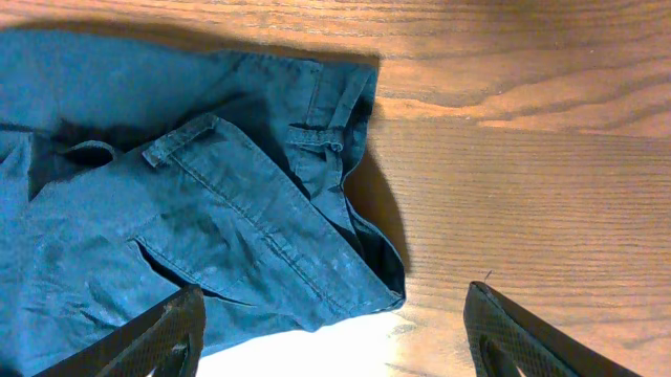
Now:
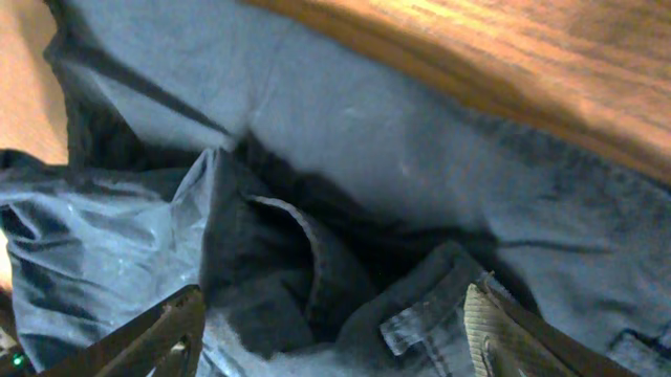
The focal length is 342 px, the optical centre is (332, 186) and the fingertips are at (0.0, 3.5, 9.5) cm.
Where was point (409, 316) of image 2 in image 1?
[158, 144]
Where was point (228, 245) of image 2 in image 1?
[47, 175]
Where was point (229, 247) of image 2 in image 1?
[48, 176]
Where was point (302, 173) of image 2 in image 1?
[106, 129]
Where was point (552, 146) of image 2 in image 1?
[228, 51]
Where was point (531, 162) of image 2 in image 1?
[216, 62]
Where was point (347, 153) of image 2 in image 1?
[125, 99]
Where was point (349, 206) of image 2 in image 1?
[142, 135]
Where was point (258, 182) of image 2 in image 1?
[74, 145]
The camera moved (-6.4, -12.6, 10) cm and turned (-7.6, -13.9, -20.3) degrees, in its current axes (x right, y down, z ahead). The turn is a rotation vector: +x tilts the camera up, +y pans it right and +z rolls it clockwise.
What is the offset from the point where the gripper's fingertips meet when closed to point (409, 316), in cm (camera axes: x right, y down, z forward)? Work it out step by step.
In image 1: (158, 144)
Lens distortion: small
Corrected for the turn = (158, 144) rotated by (7.6, 13.9, 20.3) degrees = (278, 61)
Shift in y = 61 − 316 = -255 px
Pixels from centre = 61 − 186 = -125 px
Depth = (focal length × move down − pixels from centre × move ahead) / shift = (342 × (-12.6) − (-125) × 10) / (-255) = (-4309.2 − (-1250)) / (-255) = -3059.2 / (-255) = 12.0 cm
Right of the camera = (x − centre x) × depth / focal length = (409 − 332) × 12.0 / 342 = 2.7 cm
Down from the camera = (y − centre y) × depth / focal length = (316 − 186) × 12.0 / 342 = 4.6 cm
Offset = (right, down, depth) − fingertips = (2.7, 4.6, 12.0) − (0.0, 3.5, 9.5) = (2.7, 1.1, 2.5) cm
Between the fingers? no
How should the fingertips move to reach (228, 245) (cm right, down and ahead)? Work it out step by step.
In image 1: (47, 175)
Lens distortion: small
Corrected for the turn = (47, 175) rotated by (7.6, 13.9, 20.3) degrees = (184, 61)
Shift in y = 61 − 245 = -184 px
Pixels from centre = 61 − 186 = -125 px
Depth = (focal length × move down − pixels from centre × move ahead) / shift = (342 × (-12.6) − (-125) × 10) / (-184) = (-4309.2 − (-1250)) / (-184) = -3059.2 / (-184) = 16.6 cm
Right of the camera = (x − centre x) × depth / focal length = (228 − 332) × 16.6 / 342 = -5.0 cm
Down from the camera = (y − centre y) × depth / focal length = (245 − 186) × 16.6 / 342 = 2.9 cm
Offset = (right, down, depth) − fingertips = (-5.0, 2.9, 16.6) − (0.0, 3.5, 9.5) = (-5.0, -0.6, 7.1) cm
Between the fingers? no
